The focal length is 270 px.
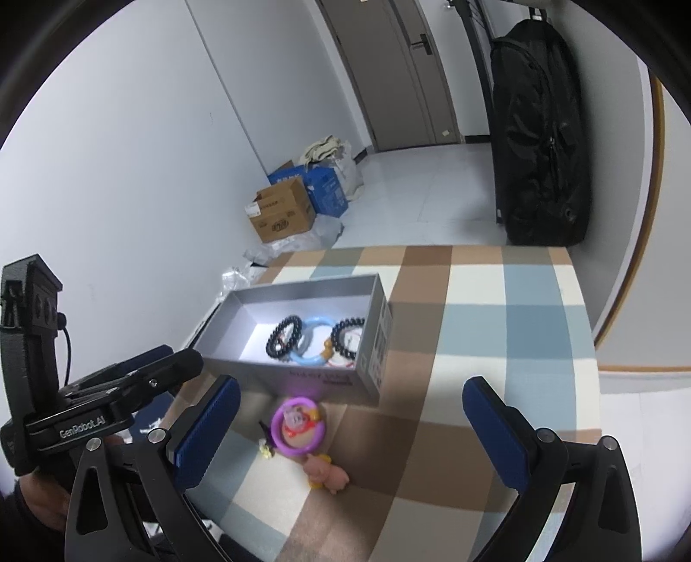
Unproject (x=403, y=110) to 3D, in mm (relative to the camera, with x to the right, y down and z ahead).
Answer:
(452, -1688, 1897)

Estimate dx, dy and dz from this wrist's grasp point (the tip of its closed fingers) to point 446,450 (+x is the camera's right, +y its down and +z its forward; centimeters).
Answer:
(6.6, 7.0, 3.1)

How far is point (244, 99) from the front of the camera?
1033 mm

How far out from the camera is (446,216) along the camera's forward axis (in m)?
1.142

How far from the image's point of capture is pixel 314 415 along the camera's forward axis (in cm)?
20.0

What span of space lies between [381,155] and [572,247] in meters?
2.171

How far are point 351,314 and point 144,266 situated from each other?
3.083 feet

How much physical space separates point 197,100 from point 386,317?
4.282ft

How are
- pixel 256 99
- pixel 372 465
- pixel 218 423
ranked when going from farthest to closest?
pixel 256 99, pixel 372 465, pixel 218 423

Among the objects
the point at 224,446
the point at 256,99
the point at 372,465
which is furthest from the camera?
the point at 256,99

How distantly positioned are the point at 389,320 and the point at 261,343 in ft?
0.507

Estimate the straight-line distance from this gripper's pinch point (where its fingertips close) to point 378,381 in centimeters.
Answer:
8.7

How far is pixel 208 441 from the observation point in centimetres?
7.2

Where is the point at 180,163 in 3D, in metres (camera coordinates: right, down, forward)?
(-0.714, -0.571, 0.829)

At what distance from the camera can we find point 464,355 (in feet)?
0.693

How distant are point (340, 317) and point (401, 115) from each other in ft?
7.888

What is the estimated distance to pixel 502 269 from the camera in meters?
0.263

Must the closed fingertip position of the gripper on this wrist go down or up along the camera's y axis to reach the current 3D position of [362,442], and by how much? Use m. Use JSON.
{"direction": "down", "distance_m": 0.073}

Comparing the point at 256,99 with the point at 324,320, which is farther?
the point at 256,99

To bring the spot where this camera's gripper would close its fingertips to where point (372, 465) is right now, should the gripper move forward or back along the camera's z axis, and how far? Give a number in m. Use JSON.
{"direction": "forward", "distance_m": 0.041}

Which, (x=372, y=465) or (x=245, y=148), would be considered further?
(x=245, y=148)

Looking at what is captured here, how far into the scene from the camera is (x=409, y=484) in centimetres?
15.1

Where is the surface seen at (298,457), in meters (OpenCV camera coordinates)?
(-0.045, 0.129, 0.190)

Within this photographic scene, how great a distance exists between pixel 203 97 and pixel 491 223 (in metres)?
1.438

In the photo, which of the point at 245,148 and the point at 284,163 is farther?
the point at 284,163

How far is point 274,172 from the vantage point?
4.294 ft

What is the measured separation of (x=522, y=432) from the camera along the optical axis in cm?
6.3
